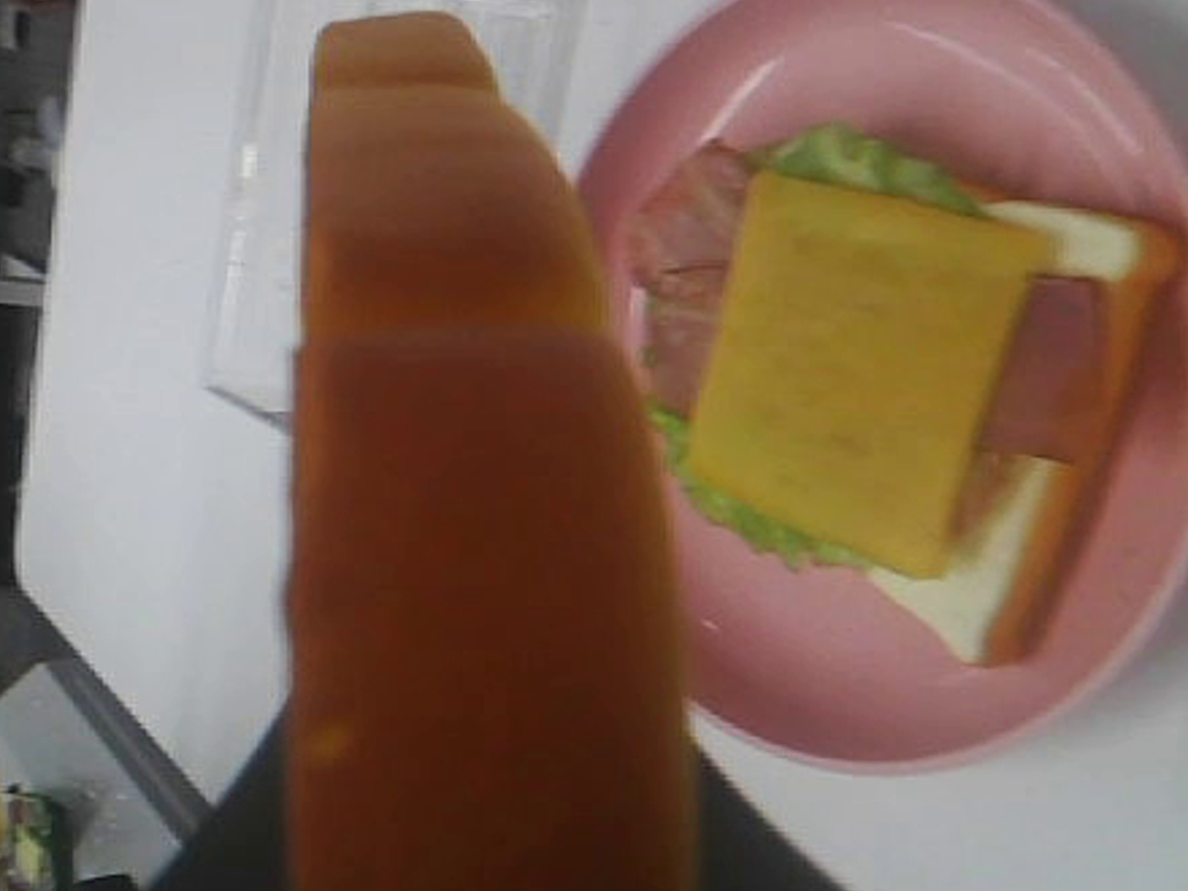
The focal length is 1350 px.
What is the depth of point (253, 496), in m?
0.65
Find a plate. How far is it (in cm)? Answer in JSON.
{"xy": [937, 55], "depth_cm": 35.1}
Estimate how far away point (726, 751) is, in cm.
41.2
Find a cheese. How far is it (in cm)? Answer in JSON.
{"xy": [870, 307], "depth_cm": 33.6}
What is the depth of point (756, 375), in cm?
36.0
